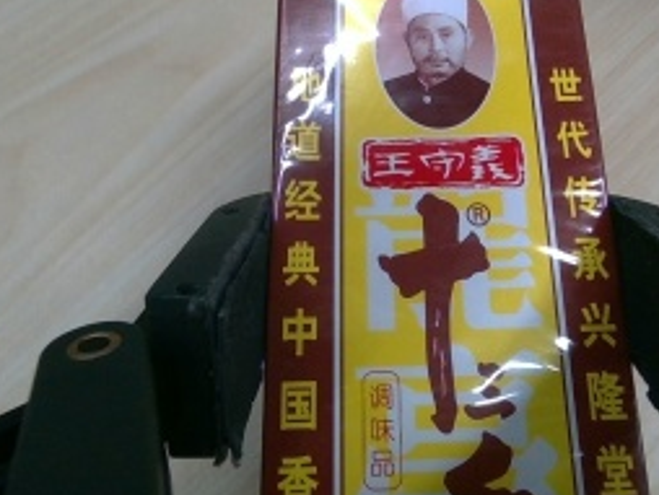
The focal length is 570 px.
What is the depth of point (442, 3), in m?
0.10
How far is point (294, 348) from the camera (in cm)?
7.7
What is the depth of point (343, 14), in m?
0.09
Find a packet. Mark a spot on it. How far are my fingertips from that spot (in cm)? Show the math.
Where the fingertips would meet: pixel (439, 237), depth ≈ 11.4 cm
Packet: pixel (450, 392), depth ≈ 7.6 cm
Ahead = object depth - fingertip depth = 7.6 - 11.4 = -3.8 cm
Right of the fingertips ≈ -0.2 cm
Down from the fingertips ≈ 1.9 cm
Straight-line distance = √(ahead² + right² + down²) = √((-3.8)² + (-0.2)² + 1.9²) = 4.3 cm
